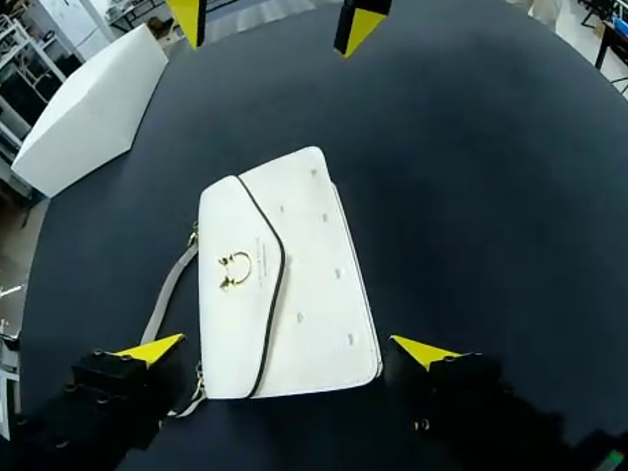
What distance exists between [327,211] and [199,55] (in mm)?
637

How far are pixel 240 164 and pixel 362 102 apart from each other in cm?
18.7

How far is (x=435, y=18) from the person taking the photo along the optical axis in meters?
0.471

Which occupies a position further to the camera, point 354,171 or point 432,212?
point 354,171

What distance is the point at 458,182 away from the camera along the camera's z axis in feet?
0.925

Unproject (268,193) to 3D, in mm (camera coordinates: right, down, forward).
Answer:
(-40, -37, 251)

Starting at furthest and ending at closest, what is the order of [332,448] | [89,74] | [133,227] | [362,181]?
1. [89,74]
2. [133,227]
3. [362,181]
4. [332,448]

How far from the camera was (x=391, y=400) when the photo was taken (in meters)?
0.204

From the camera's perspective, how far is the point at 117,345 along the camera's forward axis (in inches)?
10.71

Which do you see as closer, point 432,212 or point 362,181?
point 432,212

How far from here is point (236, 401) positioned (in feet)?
0.739

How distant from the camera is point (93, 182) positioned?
1.444ft

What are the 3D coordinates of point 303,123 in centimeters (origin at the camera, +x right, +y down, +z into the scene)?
(-1.2, -14.9, 36.8)

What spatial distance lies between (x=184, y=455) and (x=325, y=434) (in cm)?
14.5

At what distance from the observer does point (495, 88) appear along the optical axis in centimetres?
33.8

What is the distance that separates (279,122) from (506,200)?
305 mm

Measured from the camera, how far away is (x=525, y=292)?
0.217m

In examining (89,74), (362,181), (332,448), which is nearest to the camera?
(332,448)

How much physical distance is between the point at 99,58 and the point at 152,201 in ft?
1.666

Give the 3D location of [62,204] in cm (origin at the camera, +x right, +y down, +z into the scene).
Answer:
(-53.5, -7.1, 44.7)

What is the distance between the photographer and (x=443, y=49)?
40.3 centimetres

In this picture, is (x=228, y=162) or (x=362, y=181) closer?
(x=362, y=181)

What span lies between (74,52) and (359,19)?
489.0 centimetres
